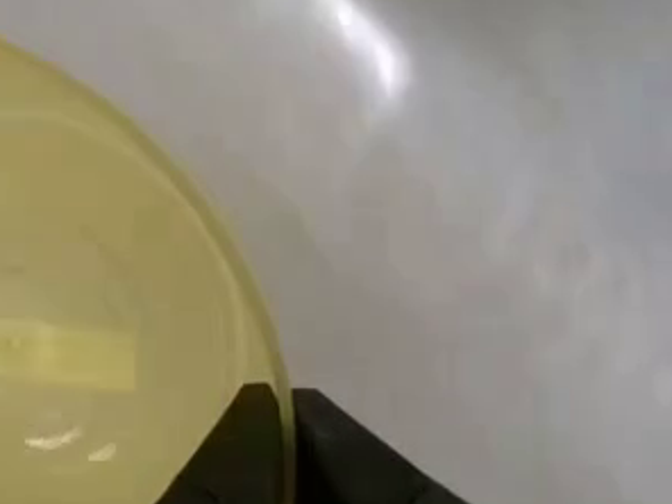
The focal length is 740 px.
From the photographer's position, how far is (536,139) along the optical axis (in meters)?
0.205

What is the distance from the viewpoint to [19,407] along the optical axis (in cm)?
13.8

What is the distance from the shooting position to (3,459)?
0.450 feet

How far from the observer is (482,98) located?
0.204 m

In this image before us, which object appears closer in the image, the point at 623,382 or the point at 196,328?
the point at 196,328

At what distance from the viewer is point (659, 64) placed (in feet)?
0.676

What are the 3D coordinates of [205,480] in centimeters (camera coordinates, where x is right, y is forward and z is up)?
(-1.3, 7.2, -2.3)

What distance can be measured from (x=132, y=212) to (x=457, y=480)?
4.70 inches

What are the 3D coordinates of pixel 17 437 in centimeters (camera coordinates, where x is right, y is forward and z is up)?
(-6.4, 13.8, -3.7)

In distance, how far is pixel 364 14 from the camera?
7.96 inches

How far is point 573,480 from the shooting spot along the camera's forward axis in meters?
0.206

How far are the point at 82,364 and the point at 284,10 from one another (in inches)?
4.43

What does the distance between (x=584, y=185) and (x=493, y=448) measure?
0.241ft

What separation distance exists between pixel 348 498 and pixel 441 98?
0.488 feet

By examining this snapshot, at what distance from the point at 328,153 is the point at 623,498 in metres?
0.121

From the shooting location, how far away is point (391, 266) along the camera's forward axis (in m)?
0.203

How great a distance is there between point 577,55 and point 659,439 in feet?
0.338

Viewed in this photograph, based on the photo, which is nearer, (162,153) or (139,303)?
(139,303)

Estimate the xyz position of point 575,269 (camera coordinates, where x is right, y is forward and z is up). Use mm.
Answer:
(61, 205, -5)

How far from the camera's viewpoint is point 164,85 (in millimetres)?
199

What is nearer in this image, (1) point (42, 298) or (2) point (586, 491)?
(1) point (42, 298)
